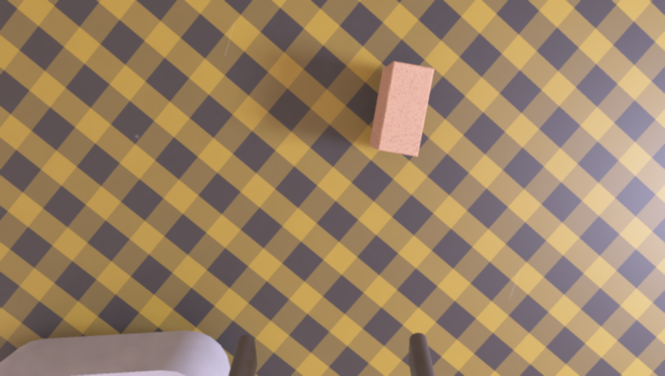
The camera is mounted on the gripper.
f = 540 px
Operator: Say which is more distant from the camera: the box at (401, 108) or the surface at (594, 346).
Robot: the surface at (594, 346)
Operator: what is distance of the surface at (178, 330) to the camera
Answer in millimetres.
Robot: approximately 473 mm
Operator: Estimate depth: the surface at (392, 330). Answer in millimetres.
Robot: approximately 480 mm
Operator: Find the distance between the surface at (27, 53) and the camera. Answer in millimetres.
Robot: approximately 440 mm
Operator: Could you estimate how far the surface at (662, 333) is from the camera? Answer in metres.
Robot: approximately 0.489 m
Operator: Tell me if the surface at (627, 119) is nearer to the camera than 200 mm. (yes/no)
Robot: no
